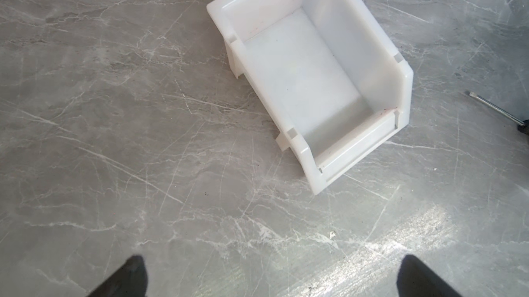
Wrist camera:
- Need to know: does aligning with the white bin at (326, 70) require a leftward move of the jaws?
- No.
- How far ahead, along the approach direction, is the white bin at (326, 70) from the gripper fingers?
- 231 millimetres.
